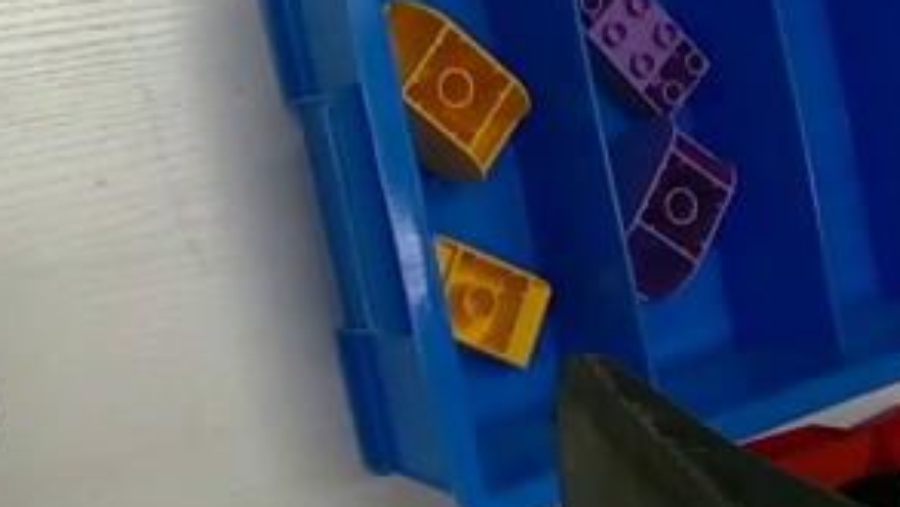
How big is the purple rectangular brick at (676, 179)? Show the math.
True span ≈ 5.4 cm
Edges: (667, 123), (691, 272)
Span in the image = √((691 - 667)² + (272 - 123)²) = 151 px
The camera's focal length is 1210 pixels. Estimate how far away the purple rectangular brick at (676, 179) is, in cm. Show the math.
Depth = focal length · true span / span in the image = 1210 · 5.4 / 151 = 43.3 cm
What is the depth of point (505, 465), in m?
0.39
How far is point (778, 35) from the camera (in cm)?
43.0
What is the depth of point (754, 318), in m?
0.47
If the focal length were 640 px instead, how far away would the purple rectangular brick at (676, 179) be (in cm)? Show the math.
Depth = focal length · true span / span in the image = 640 · 5.4 / 151 = 22.9 cm
